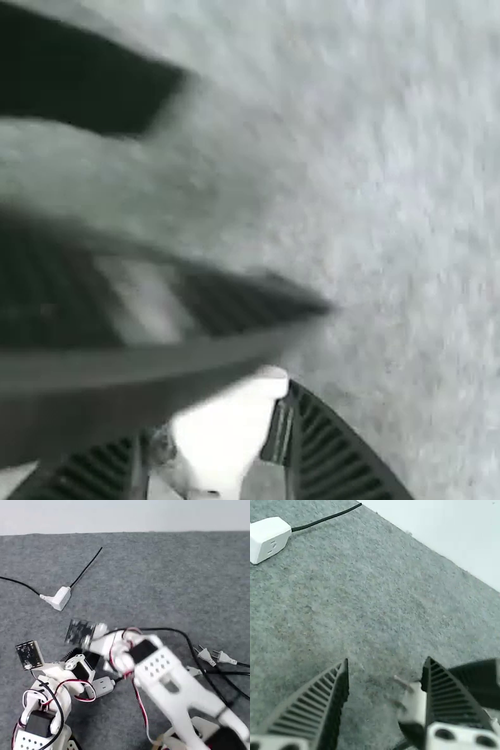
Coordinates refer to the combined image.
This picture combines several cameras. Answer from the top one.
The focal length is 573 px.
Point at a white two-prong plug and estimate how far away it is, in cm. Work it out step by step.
Location: (219, 441)
Endpoints: (174, 441), (249, 468)
Apparent span = sqrt((249 - 174)^2 + (468 - 441)^2) = 80 px
True span ≈ 1.7 cm
Distance from the camera = focal length * true span / apparent span = 573 * 1.7 / 80 = 12.2 cm
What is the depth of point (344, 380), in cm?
20.6
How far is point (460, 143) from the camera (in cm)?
20.9
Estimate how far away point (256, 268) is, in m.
0.20
